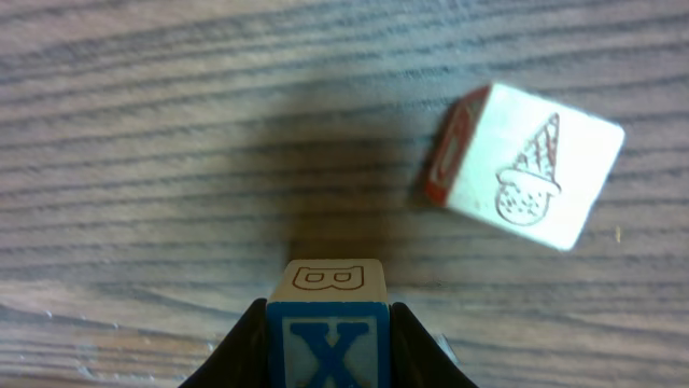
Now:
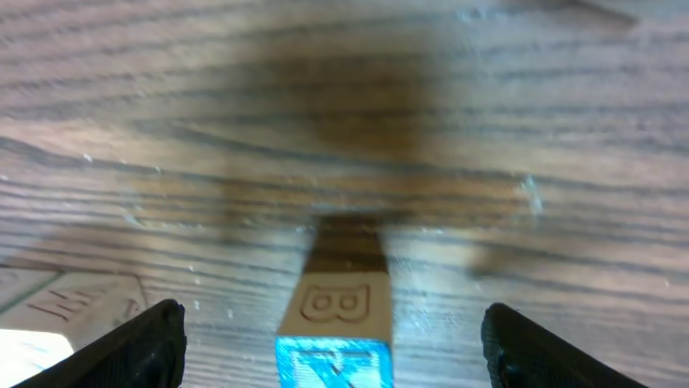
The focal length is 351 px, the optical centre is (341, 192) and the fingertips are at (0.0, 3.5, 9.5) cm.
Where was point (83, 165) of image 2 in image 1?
[44, 320]
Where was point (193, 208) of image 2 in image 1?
[146, 361]
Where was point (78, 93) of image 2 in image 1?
[48, 258]
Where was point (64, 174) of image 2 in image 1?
[23, 328]
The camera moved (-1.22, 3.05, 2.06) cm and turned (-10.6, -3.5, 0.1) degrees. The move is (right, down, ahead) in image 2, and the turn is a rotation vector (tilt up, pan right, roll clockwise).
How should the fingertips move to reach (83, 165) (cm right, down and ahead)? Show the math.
In image 1: (44, 320)
Lens distortion: small
Without the rotation = (44, 320) rotated by (10.6, 3.5, -0.1) degrees = (92, 247)
Shift in y = 247 - 165 = 82 px
Pixels from centre = 247 - 192 = 55 px
Depth = (focal length × move down - pixels from centre × move ahead) / shift = (351 × 3.05 - 55 × 2.06) / 82 = (1070.55 - 113.3) / 82 = 957.25 / 82 = 11.7 cm
Right of the camera = (x - centre x) × depth / focal length = (83 - 341) × 11.7 / 351 = -8.6 cm
Down from the camera = (y - centre y) × depth / focal length = (165 - 192) × 11.7 / 351 = -0.9 cm
From the fingertips = (right, down, depth) - fingertips = (-8.6, -0.9, 11.7) - (0.0, 3.5, 9.5) = (-8.6, -4.4, 2.2) cm
If I closed now, would that point be between the fingertips? no
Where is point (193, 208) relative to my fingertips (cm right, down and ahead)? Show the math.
In image 1: (146, 361)
Lens distortion: small
Without the rotation = (146, 361) rotated by (10.6, 3.5, -0.1) degrees = (185, 283)
Shift in y = 283 - 208 = 75 px
Pixels from centre = 283 - 192 = 91 px
Depth = (focal length × move down - pixels from centre × move ahead) / shift = (351 × 3.05 - 91 × 2.06) / 75 = (1070.55 - 187.46) / 75 = 883.09 / 75 = 11.8 cm
Right of the camera = (x - centre x) × depth / focal length = (193 - 341) × 11.8 / 351 = -5.0 cm
Down from the camera = (y - centre y) × depth / focal length = (208 - 192) × 11.8 / 351 = 0.5 cm
From the fingertips = (right, down, depth) - fingertips = (-5.0, 0.5, 11.8) - (0.0, 3.5, 9.5) = (-5.0, -3.0, 2.3) cm
If I closed now, would that point be between the fingertips? no
